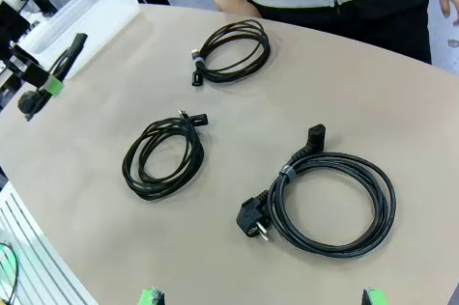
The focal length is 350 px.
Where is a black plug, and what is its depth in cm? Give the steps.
Position in the image: (252, 220)
Opposite edges: (253, 197), (253, 236)
Span in the image = 236 − 197 = 39 px
Physical span ≈ 5.0 cm
Distance = focal length × physical span / span in the image = 350 × 5.0 / 39 = 44.9 cm
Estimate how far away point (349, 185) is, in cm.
43.9
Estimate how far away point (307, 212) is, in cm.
44.0
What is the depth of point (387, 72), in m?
0.504
